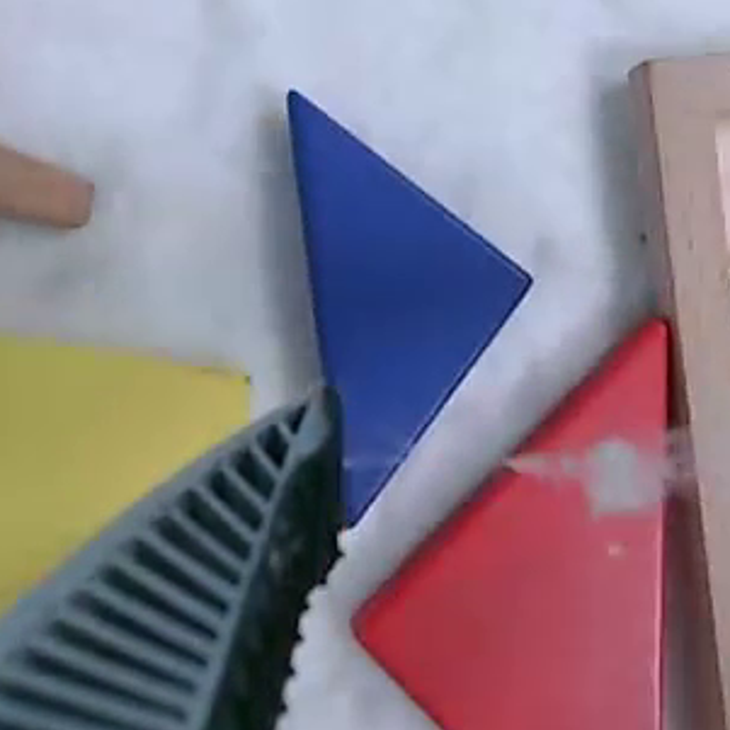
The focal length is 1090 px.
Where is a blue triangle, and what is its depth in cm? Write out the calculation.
Location: (396, 284)
Opposite edges: (315, 310), (528, 279)
Apparent size = √((528 - 315)² + (310 - 279)²) = 215 px
Real size ≈ 3.3 cm
Distance = focal length × real size / apparent size = 1090 × 3.3 / 215 = 16.7 cm
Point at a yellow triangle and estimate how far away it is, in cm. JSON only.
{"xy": [18, 423], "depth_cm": 15.4}
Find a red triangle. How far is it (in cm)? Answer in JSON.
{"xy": [539, 619], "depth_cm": 16.3}
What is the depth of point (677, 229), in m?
0.17
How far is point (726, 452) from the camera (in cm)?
16.8
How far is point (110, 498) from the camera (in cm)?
15.5
